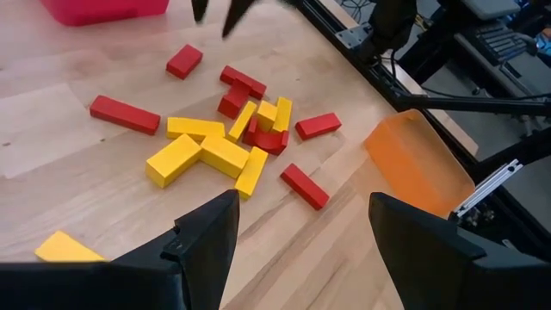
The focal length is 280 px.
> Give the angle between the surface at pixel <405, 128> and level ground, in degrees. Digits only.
6
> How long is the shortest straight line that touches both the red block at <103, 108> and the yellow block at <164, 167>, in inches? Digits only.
1.2
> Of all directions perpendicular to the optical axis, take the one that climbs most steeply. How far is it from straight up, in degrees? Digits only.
51
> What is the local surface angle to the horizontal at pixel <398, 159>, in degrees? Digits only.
90
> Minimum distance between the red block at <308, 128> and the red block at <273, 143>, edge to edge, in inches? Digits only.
1.4
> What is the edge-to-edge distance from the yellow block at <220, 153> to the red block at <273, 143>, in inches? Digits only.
1.7
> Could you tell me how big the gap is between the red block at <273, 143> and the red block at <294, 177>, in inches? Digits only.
1.0
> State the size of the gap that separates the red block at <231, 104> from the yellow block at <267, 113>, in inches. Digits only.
0.9
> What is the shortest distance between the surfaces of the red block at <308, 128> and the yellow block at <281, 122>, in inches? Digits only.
0.6
